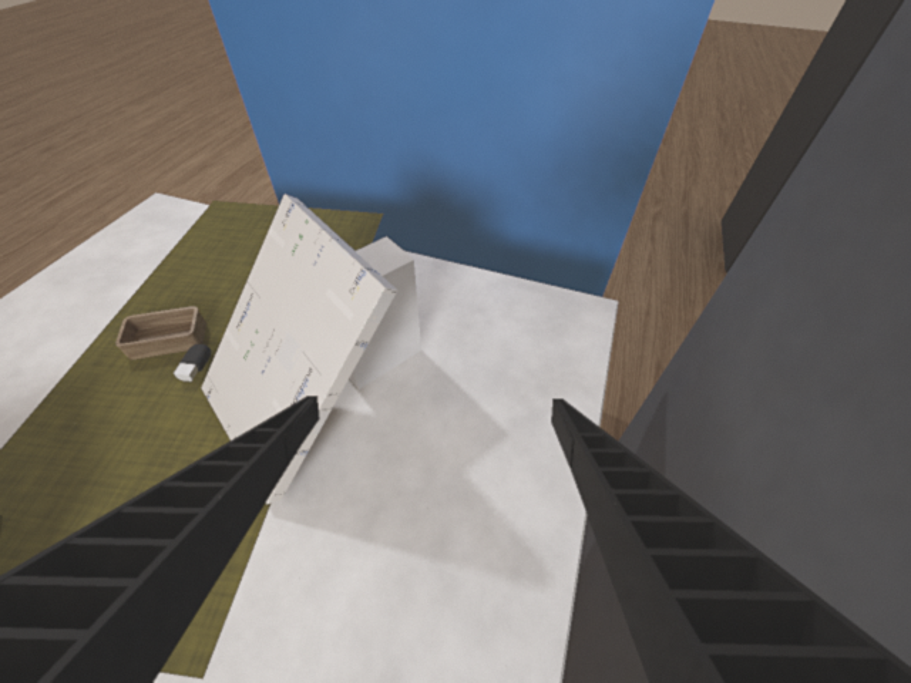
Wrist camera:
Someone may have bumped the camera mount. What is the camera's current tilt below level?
50 deg
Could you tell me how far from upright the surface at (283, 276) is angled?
41 deg
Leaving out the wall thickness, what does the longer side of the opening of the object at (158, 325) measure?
2.7 inches
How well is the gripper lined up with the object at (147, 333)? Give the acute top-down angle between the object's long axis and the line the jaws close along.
15 deg
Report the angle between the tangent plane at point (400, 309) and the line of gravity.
0 deg
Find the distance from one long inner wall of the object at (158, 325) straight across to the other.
1.5 inches
